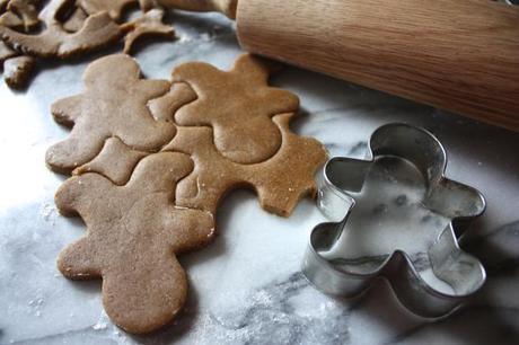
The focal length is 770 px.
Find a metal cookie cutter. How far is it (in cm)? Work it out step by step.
Position in the image: (395, 223)
Opposite edges: (370, 140), (433, 316)
Apparent size = √((433 − 370)² + (316 − 140)²) = 187 px
Real size ≈ 8.2 cm
Distance from the camera = focal length × real size / apparent size = 770 × 8.2 / 187 = 33.8 cm
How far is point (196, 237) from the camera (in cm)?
33.1
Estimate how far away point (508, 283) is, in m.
0.325
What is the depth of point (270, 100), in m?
0.381
